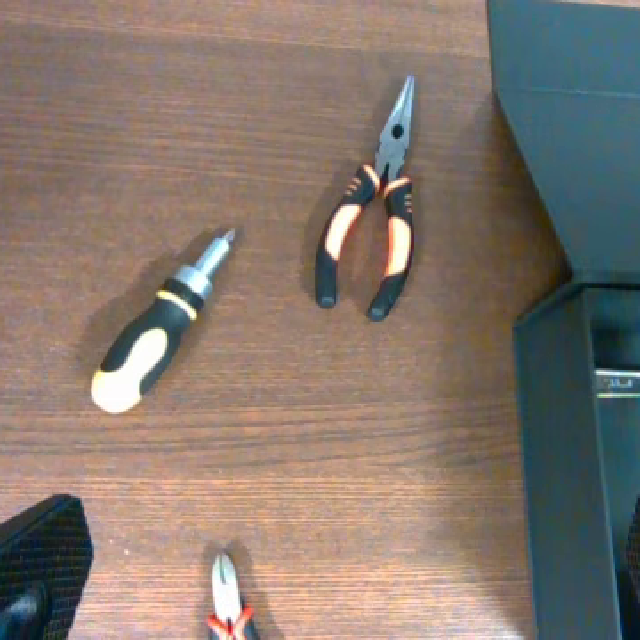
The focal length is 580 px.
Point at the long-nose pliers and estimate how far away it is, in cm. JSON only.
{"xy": [379, 175], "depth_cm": 35.0}
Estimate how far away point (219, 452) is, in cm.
31.3
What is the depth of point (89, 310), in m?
0.323
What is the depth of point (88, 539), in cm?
9.8
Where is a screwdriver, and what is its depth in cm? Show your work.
Location: (141, 352)
Edge pixels: (100, 405), (235, 231)
Span in the image = √((235 − 100)² + (405 − 231)²) = 220 px
True span ≈ 11.9 cm
Distance from the camera = focal length × true span / span in the image = 580 × 11.9 / 220 = 31.4 cm
